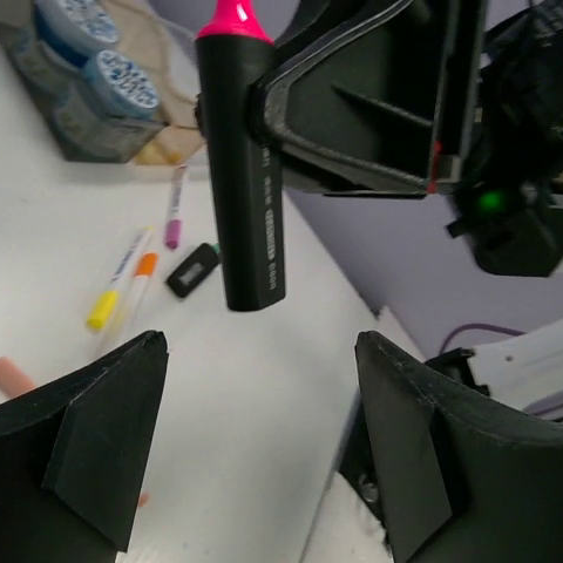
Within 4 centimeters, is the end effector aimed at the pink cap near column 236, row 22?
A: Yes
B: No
B
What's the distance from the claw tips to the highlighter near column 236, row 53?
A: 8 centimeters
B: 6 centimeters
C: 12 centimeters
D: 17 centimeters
A
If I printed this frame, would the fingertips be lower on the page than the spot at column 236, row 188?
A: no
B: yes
B
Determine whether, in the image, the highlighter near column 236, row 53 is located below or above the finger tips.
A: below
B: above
B
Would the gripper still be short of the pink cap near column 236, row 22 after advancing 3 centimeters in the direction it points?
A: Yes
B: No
A
